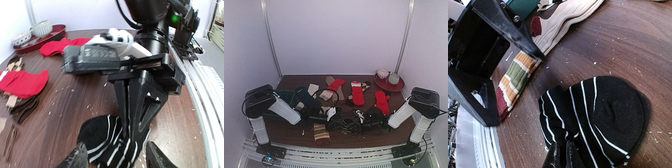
How much farther forward along the approach axis is the cream sock seen at (x=563, y=21) than the fingertips (mm)?
=> 129
how far to strafe and how far to raise or lower to aim at the cream sock seen at (x=563, y=21)
Use mm. Count right and down as positive.
=> [2, -109]
